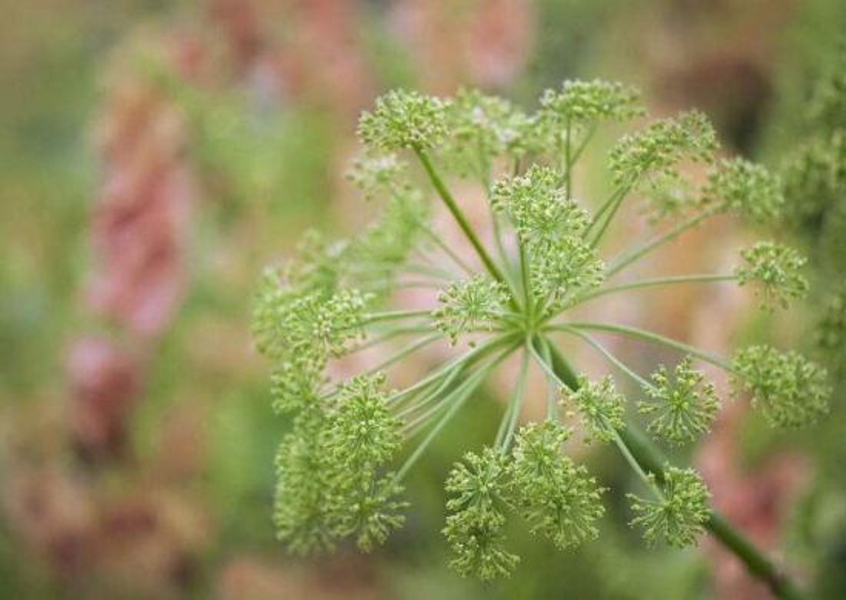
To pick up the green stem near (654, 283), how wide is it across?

0.002 meters

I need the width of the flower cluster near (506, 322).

0.120 meters

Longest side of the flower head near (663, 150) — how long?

0.024 meters

